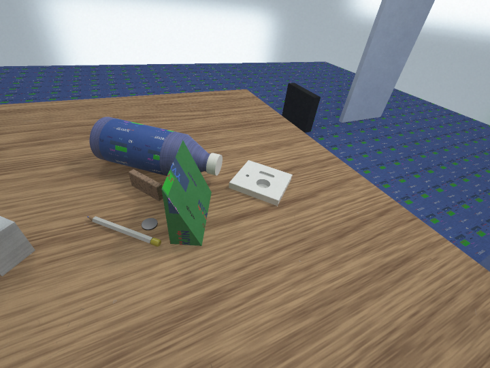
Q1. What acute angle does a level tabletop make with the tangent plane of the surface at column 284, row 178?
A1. 0°

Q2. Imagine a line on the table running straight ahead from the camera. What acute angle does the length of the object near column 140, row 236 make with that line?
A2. 75°

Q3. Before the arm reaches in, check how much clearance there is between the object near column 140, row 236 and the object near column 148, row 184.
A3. 5.5 cm

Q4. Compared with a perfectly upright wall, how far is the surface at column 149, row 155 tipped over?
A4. 20°

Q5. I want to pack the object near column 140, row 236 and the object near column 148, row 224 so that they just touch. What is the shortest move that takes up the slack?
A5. 0.8 cm

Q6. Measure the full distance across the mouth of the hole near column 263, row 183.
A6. 2.1 cm

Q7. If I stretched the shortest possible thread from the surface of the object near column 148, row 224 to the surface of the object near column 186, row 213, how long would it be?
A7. 2.1 cm

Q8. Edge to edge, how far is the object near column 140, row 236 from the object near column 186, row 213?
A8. 0.9 cm

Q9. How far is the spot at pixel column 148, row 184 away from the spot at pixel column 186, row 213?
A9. 8.9 cm

